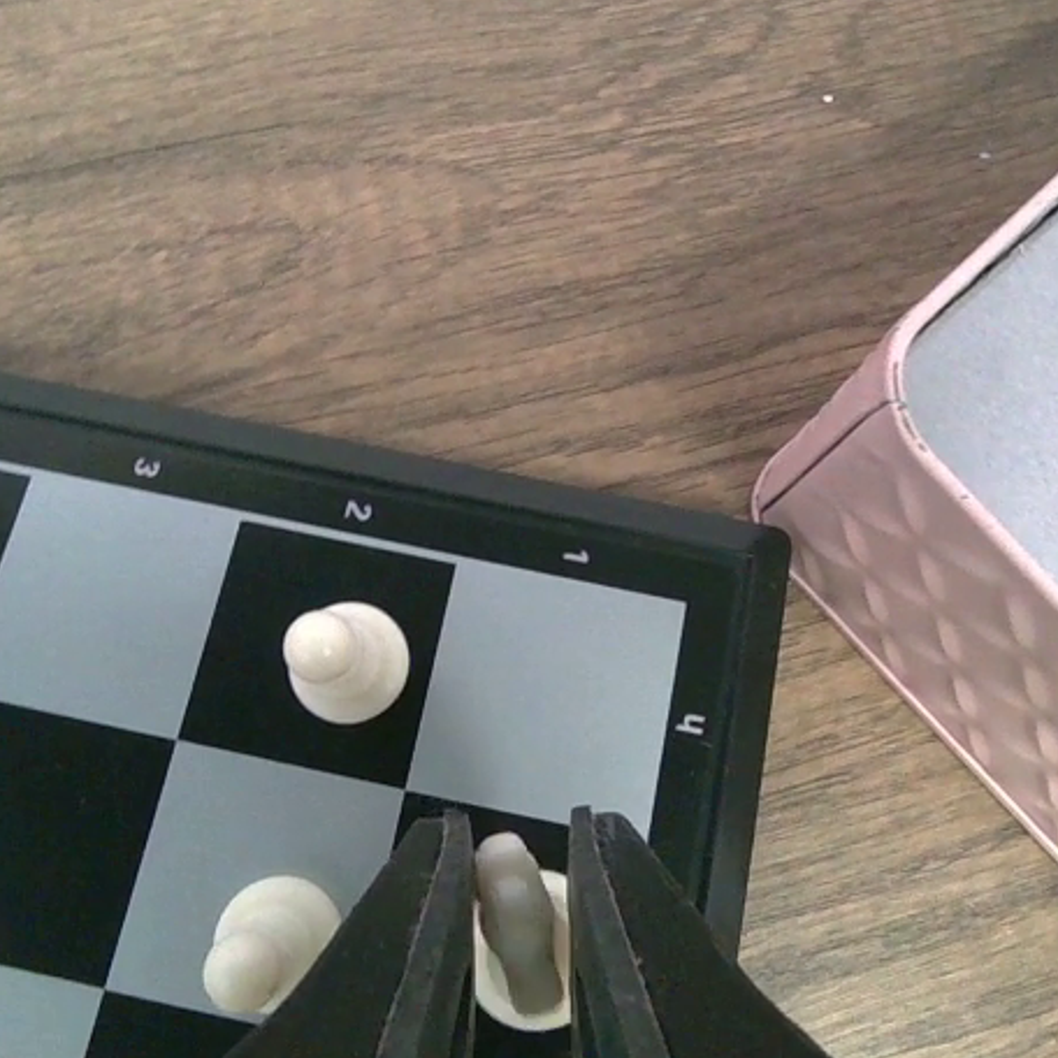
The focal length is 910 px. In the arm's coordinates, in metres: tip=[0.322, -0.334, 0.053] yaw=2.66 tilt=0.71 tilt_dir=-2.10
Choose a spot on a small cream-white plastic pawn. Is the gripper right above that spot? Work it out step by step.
Small cream-white plastic pawn: at (279, 924)
Spot straight below the gripper: (523, 870)
Offset right in the picture ≈ -0.029 m
Offset up in the picture ≈ -0.007 m
Picture right, in the arm's axes = (cos(yaw), sin(yaw)) = (cos(2.66), sin(2.66)) = (-0.886, 0.463)
Picture up, in the arm's axes = (-sin(yaw), cos(yaw)) = (-0.463, -0.886)
Move = offset right × picture right + offset up × picture up = -0.029 × (-0.886, 0.463) + (-0.007) × (-0.463, -0.886) = (0.029, -0.007) m
New position = tip + move = (0.322, -0.334) + (0.029, -0.007) = (0.351, -0.341) m
Distance to move = √(0.029² + (-0.007)²) = 0.030 m
Lined up (within 0.02 m)? 0.030 ≥ 0.02, so no
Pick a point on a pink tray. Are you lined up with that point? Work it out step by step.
Pink tray: at (1015, 502)
Spot straight below the gripper: (523, 870)
Offset right in the picture ≈ 0.082 m
Offset up in the picture ≈ 0.052 m
Picture right, in the arm's axes = (cos(yaw), sin(yaw)) = (cos(2.66), sin(2.66)) = (-0.886, 0.463)
Picture up, in the arm's axes = (-sin(yaw), cos(yaw)) = (-0.463, -0.886)
Move = offset right × picture right + offset up × picture up = 0.082 × (-0.886, 0.463) + 0.052 × (-0.463, -0.886) = (-0.097, -0.008) m
New position = tip + move = (0.322, -0.334) + (-0.097, -0.008) = (0.225, -0.342) m
Distance to move = √((-0.097)² + (-0.008)²) = 0.097 m
Lined up (within 0.02 m)? 0.097 ≥ 0.02, so no
